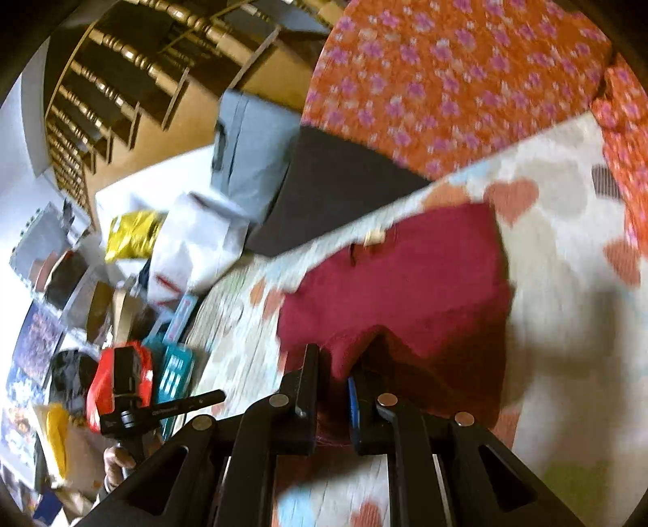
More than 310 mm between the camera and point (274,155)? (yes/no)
Yes.
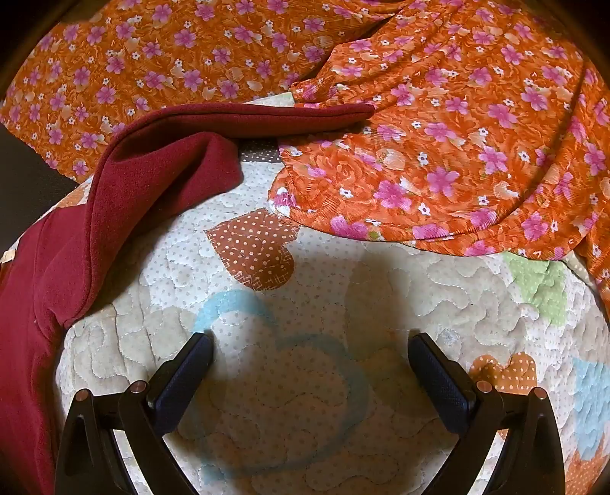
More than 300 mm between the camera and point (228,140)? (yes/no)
No.
